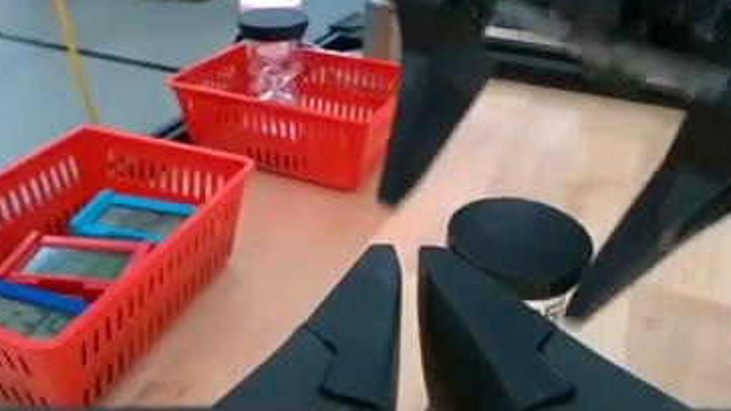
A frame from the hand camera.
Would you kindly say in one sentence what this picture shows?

It shows a dark gripper above a wooden surface with a black-lidded container and two red baskets holding various items.

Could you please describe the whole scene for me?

Dark gripper fingers reach over a light wooden surface where a container with a round black lid stands. To the left are two red plastic baskets with slotted sides. The nearer one holds small devices with grey screens and coloured frames, and the farther one holds a clear container with a dark top.

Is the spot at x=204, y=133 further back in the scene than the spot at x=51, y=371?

Yes

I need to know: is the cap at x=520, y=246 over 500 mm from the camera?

No

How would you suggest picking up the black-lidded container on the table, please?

Grip it gently around its sides.

